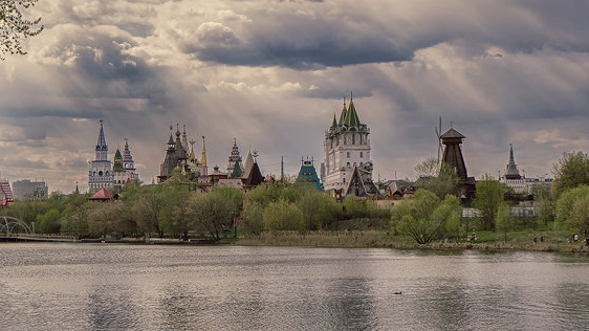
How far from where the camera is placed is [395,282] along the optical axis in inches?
2579

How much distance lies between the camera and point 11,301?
51893 mm

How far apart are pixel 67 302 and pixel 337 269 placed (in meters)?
35.0

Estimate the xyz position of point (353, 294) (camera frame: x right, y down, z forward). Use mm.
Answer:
(3965, 8791, 55670)

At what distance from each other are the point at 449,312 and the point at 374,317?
479 cm

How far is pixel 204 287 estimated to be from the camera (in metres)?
61.4

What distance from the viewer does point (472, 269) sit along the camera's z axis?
3100 inches

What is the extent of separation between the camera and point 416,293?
56.1 m

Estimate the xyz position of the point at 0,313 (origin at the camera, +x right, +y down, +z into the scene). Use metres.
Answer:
(-16.59, 8.35, 44.82)

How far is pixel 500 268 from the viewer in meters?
79.2

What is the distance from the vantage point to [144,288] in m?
60.9

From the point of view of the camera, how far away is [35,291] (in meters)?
59.1

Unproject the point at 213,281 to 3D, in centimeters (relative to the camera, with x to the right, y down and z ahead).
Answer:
(-682, 960, 6710)

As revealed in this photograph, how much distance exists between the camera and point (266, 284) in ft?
209

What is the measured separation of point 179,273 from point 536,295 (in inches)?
1368
